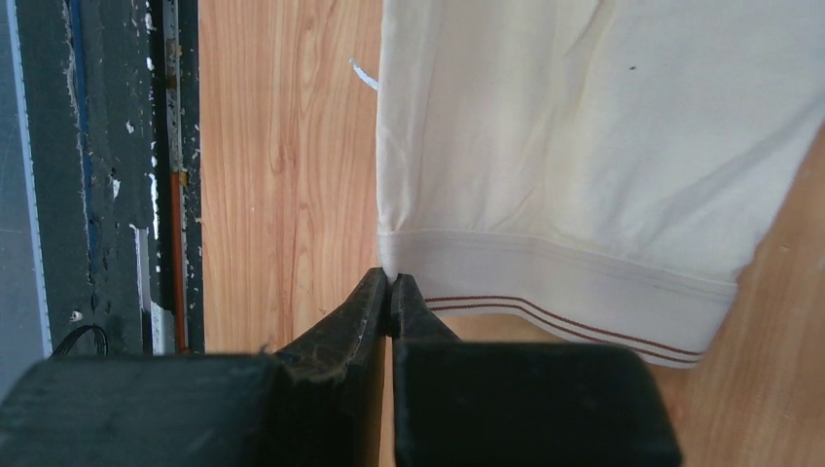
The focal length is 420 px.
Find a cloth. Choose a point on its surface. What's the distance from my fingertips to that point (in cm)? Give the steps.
Where the fingertips would meet: pixel (391, 281), depth: about 14.9 cm
Cloth: pixel (584, 146), depth: about 17.0 cm
Ahead = object depth - fingertip depth = 17.0 - 14.9 = 2.1 cm
Right of the fingertips: about 7.8 cm
Down from the fingertips: about -5.3 cm
Total distance = sqrt(ahead^2 + right^2 + down^2) = sqrt(2.1^2 + 7.8^2 + (-5.3)^2) = 9.7 cm
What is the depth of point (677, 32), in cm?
15.1
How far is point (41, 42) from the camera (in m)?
0.275
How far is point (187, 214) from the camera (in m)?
0.266
